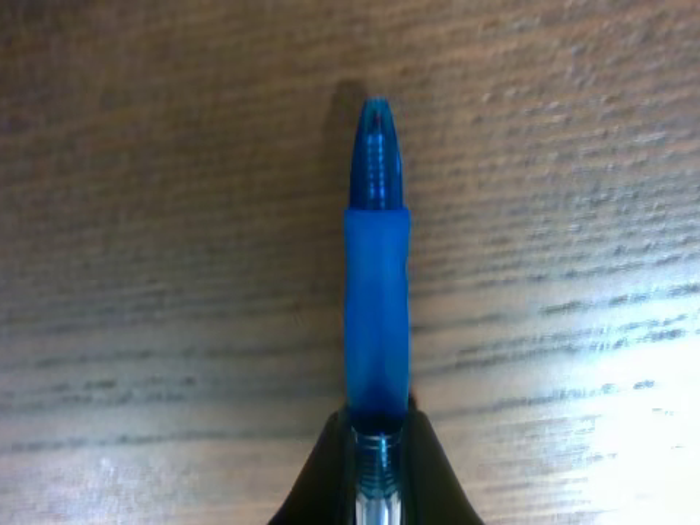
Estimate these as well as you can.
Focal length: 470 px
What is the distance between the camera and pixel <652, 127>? Maybe 3.0 in.
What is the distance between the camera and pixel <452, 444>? Maybe 3.9 in.
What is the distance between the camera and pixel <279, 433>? Maybe 4.1 in.
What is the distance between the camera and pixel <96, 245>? Maybe 3.7 in.
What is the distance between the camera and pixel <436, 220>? Maybe 3.4 in.
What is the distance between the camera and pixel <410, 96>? Maybe 3.2 in.
